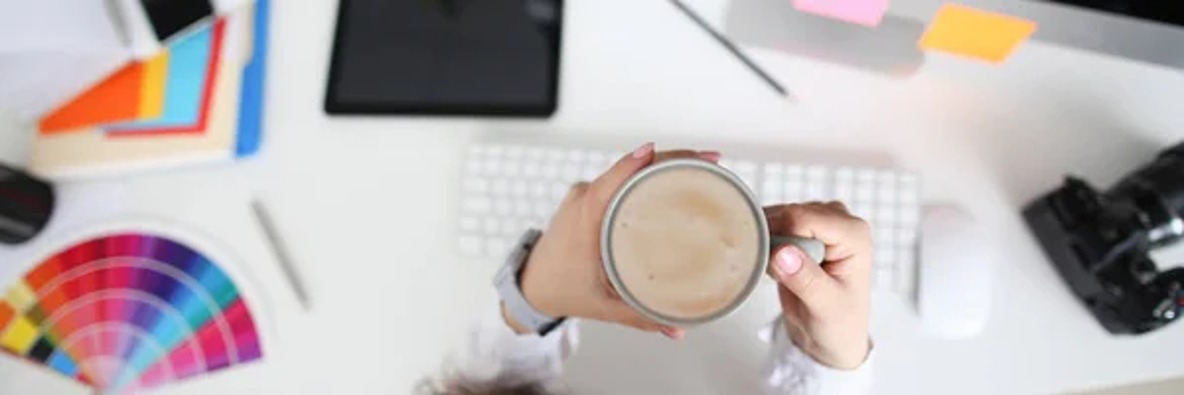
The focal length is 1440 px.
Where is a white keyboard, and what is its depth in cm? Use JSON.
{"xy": [553, 168], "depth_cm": 88.3}
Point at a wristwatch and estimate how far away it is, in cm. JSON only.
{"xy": [516, 291], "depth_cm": 81.2}
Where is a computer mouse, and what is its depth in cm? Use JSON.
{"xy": [954, 273], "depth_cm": 86.2}
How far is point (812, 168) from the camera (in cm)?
87.7
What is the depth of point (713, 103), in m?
0.91
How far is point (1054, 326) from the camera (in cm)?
86.8
